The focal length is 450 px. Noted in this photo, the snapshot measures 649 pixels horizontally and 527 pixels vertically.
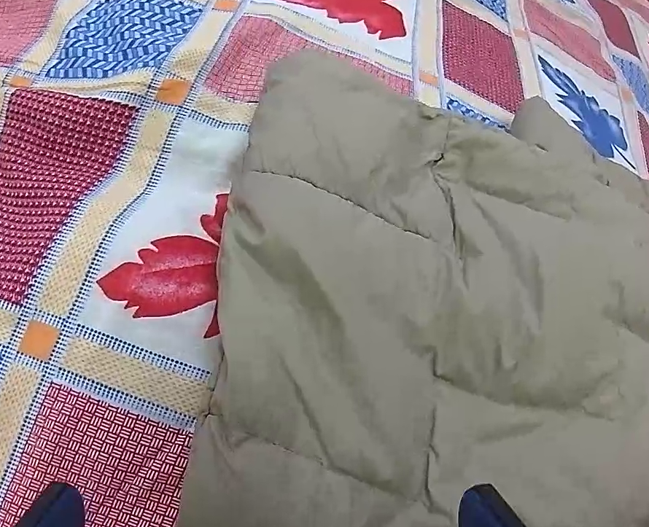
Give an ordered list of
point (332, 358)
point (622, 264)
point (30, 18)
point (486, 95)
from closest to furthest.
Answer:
point (332, 358)
point (622, 264)
point (30, 18)
point (486, 95)

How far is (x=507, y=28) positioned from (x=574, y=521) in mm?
502

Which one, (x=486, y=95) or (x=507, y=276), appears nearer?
(x=507, y=276)

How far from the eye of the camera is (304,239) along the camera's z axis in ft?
0.61

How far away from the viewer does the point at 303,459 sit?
15.6cm

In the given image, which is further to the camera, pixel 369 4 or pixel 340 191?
pixel 369 4

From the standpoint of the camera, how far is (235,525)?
137 mm

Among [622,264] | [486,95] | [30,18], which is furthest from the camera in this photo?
[486,95]

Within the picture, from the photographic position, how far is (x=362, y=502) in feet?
0.55

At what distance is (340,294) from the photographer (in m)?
0.19

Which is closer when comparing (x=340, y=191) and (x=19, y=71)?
(x=340, y=191)

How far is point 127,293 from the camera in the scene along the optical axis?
0.21 m

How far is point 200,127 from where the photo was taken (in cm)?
26.1

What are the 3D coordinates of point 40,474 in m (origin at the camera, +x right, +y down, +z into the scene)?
(-0.135, 0.096, 0.166)

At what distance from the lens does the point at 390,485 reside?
182 mm

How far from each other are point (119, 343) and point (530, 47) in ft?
1.71

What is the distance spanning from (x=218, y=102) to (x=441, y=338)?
0.635 feet

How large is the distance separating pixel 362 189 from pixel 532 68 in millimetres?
365

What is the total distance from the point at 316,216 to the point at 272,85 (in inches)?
3.72

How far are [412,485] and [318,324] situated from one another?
0.294 feet

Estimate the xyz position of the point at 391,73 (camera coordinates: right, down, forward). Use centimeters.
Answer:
(5.8, -16.1, 35.3)

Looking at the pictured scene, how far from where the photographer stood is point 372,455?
17.9 centimetres

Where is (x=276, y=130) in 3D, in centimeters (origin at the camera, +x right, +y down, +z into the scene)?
(-2.2, -6.7, 21.9)
